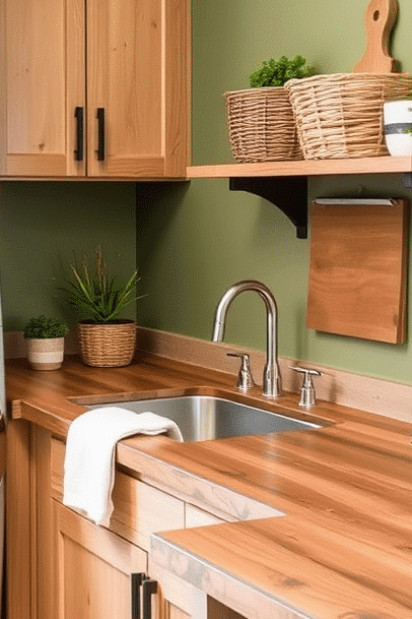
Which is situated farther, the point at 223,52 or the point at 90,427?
the point at 223,52

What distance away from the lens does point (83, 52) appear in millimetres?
3326

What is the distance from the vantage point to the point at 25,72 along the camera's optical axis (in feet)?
10.6

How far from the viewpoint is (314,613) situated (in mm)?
1463

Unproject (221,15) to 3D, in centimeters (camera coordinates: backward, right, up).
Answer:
(-334, 4, 81)

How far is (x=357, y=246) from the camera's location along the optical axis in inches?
109

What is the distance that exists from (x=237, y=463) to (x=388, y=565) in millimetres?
628

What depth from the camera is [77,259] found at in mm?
3653

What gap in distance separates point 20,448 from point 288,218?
0.88m

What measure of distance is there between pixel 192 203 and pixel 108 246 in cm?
36

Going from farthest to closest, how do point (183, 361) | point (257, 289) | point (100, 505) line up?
point (183, 361) → point (257, 289) → point (100, 505)

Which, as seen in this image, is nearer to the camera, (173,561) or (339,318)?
(173,561)

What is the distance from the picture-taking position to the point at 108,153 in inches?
132

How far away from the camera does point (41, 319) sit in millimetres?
3401

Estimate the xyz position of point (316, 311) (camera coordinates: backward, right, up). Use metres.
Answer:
(-2.90, 0.26, -0.01)

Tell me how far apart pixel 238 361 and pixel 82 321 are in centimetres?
52

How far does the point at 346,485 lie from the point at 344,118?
779 millimetres

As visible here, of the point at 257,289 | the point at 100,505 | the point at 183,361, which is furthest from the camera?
the point at 183,361

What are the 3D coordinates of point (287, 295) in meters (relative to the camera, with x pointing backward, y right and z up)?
(-3.05, 0.20, 0.04)

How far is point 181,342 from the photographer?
3.54 metres

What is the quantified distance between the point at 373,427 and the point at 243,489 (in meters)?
0.63

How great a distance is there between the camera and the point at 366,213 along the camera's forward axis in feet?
8.96

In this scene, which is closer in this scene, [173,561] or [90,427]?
[173,561]
